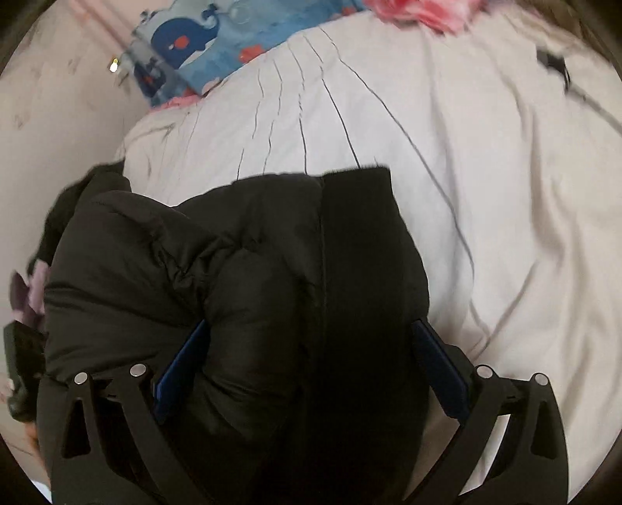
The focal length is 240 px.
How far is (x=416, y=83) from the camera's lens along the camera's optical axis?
0.671 ft

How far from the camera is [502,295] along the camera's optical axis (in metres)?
0.085

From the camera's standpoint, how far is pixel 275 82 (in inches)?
16.99

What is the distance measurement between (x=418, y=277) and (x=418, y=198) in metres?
0.064

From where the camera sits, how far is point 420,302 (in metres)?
0.109

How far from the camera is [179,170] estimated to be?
0.505 meters

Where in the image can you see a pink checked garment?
(419, 11)

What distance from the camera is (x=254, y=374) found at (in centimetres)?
8.7

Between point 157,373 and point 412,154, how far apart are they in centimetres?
21.0

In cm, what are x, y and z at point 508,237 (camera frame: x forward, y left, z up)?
(9.1, -10.2, 0.8)

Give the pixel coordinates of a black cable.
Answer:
[555, 66]

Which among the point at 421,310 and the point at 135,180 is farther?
the point at 135,180

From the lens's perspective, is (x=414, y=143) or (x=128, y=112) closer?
(x=414, y=143)

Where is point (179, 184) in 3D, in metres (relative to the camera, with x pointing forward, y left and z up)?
(0.463, 0.290, 0.153)

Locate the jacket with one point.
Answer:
(254,253)

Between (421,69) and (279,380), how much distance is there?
34.4cm

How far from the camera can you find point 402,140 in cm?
18.2

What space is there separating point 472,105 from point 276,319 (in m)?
0.214

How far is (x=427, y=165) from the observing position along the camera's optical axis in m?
0.155

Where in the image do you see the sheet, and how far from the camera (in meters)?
(465, 155), 0.131 meters

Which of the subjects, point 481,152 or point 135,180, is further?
point 135,180
